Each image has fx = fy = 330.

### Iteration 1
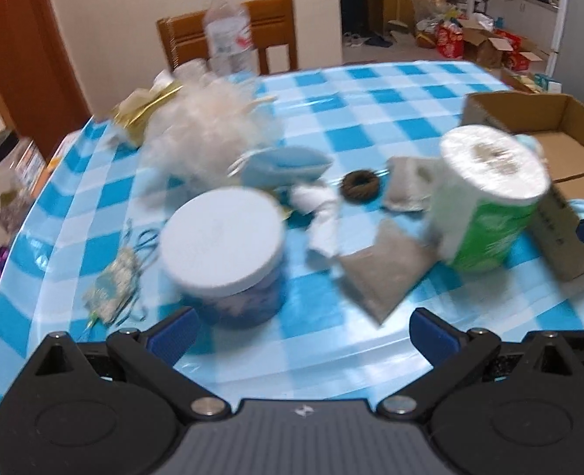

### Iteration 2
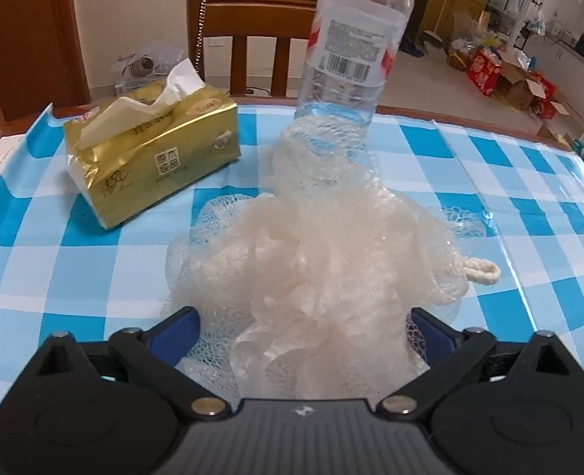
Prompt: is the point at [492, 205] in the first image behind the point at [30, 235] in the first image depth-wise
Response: no

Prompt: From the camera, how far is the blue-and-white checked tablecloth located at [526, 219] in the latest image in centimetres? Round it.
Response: 30 cm

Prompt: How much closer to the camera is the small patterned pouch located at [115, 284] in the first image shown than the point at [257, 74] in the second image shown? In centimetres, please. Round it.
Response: 149 cm

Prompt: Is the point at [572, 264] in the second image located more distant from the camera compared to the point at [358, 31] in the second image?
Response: yes

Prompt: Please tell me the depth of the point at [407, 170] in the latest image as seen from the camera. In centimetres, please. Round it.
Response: 31 cm

